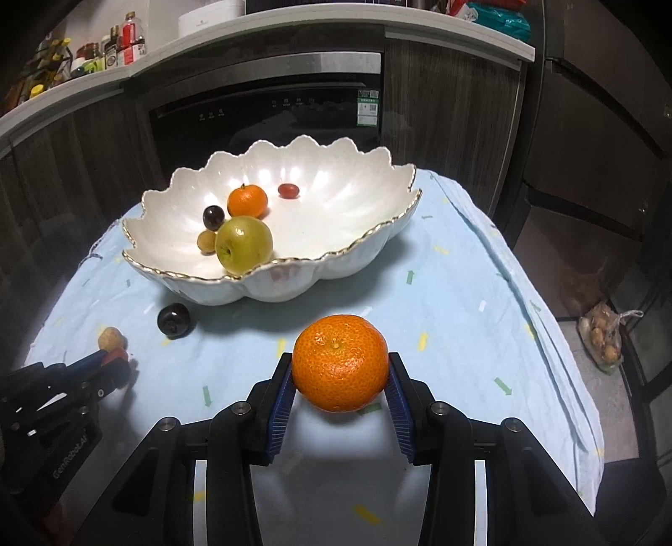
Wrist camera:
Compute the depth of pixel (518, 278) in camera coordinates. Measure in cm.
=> Roughly 20.3 cm
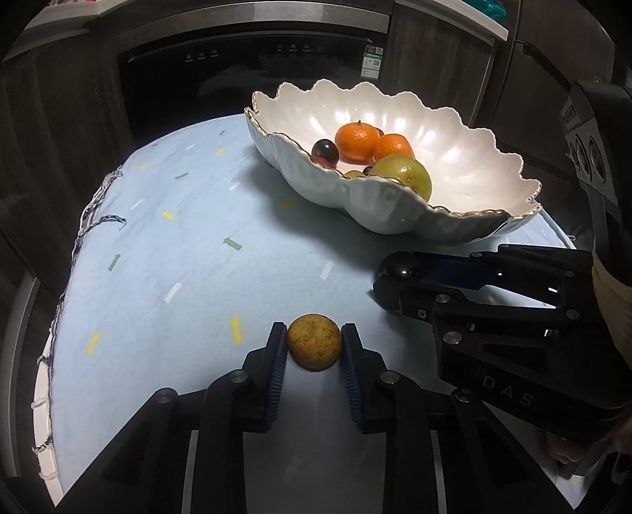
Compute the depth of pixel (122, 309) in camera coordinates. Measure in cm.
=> Roughly 11.7 cm
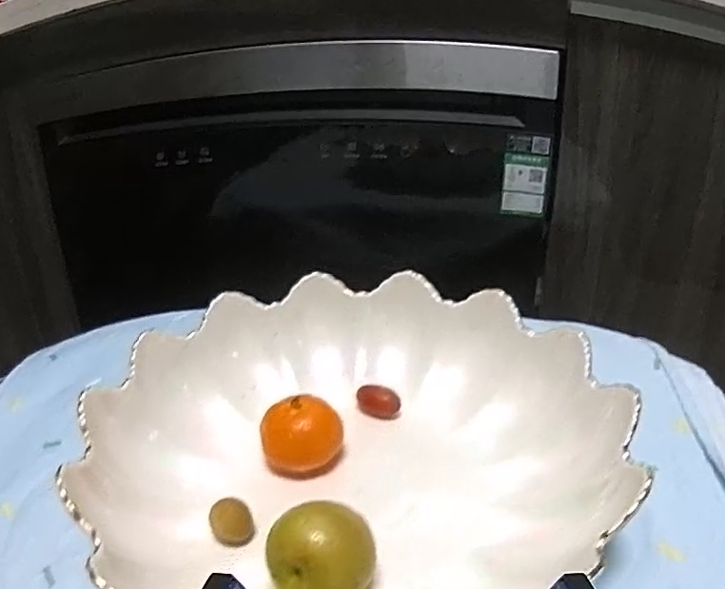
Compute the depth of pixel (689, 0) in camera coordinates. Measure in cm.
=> Roughly 43.4 cm
